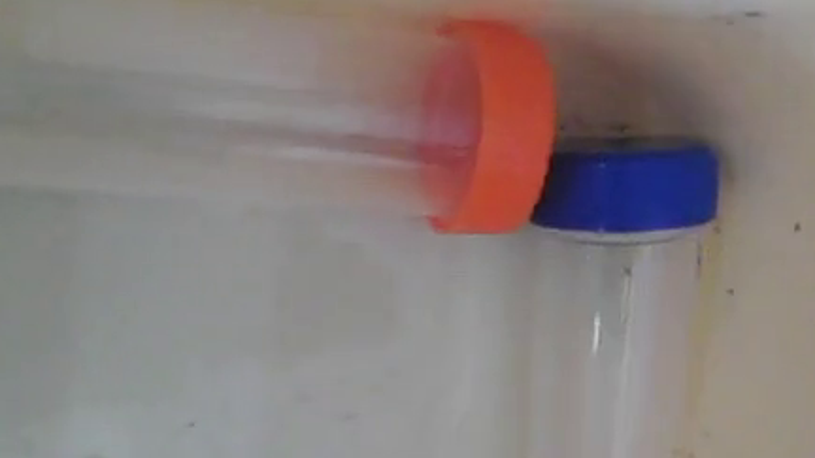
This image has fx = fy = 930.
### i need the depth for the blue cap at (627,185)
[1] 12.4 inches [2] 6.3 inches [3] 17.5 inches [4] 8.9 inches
[2]

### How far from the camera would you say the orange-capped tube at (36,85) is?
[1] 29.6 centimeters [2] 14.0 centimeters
[2]

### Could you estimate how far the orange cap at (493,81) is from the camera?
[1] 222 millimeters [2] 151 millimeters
[2]

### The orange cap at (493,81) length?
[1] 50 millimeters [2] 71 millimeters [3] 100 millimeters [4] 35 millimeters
[4]

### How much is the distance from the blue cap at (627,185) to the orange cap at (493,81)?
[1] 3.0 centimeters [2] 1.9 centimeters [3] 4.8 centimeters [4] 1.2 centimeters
[1]

